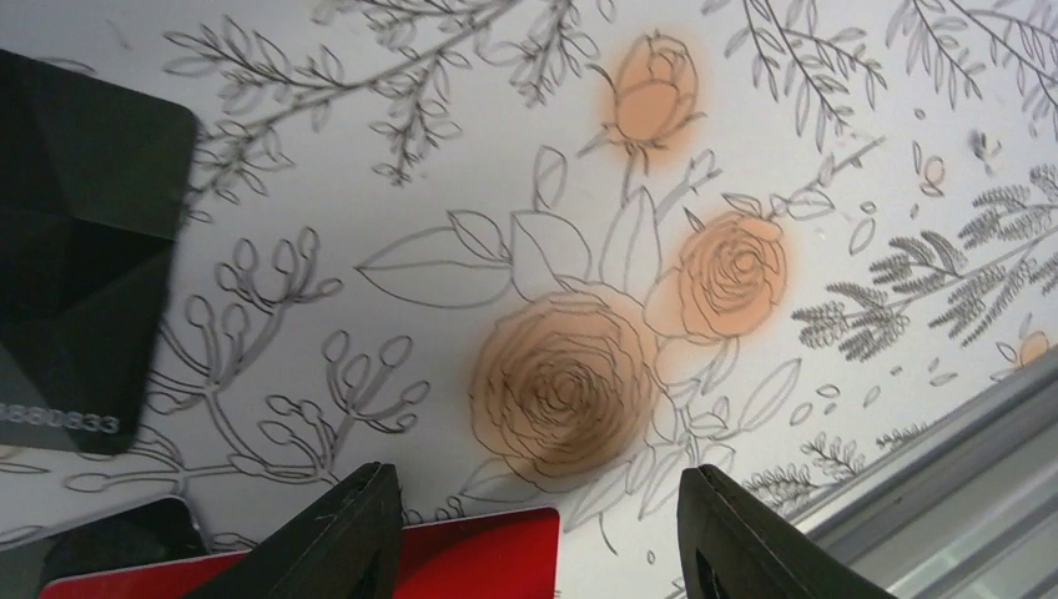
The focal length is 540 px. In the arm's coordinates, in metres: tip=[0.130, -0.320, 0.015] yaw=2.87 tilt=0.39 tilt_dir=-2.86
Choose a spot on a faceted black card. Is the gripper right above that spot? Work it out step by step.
Faceted black card: at (80, 262)
Spot straight below the gripper: (523, 463)
Offset right in the image: about -0.064 m
Offset up in the image: about 0.044 m
Image right, in the arm's axes = (cos(yaw), sin(yaw)) = (cos(2.87), sin(2.87)) = (-0.963, 0.268)
Image up, in the arm's axes = (-sin(yaw), cos(yaw)) = (-0.268, -0.963)
Move = offset right * image right + offset up * image up = -0.064 * (-0.963, 0.268) + 0.044 * (-0.268, -0.963) = (0.050, -0.060) m
Target = tip + move = (0.130, -0.320) + (0.050, -0.060) = (0.180, -0.380) m
Length of the move = sqrt(0.050^2 + (-0.060)^2) = 0.078 m
Lined up (within 0.02 m)? 0.078 >= 0.02, so no
